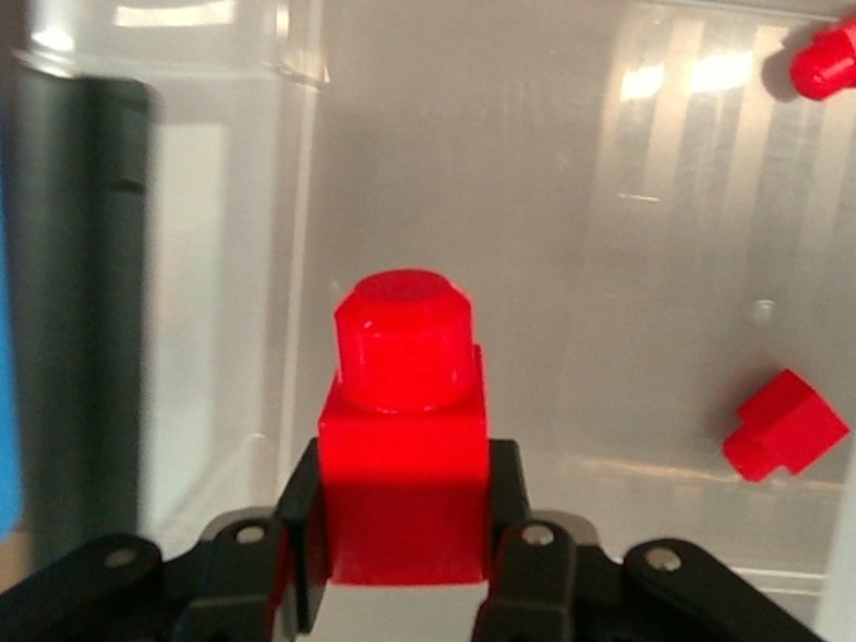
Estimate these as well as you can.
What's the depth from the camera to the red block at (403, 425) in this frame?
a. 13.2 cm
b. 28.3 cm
a
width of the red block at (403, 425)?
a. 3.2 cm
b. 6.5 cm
a
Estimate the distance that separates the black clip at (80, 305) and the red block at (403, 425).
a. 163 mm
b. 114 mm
b
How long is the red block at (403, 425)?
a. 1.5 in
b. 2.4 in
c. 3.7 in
b
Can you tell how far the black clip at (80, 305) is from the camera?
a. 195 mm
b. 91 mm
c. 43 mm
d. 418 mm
a
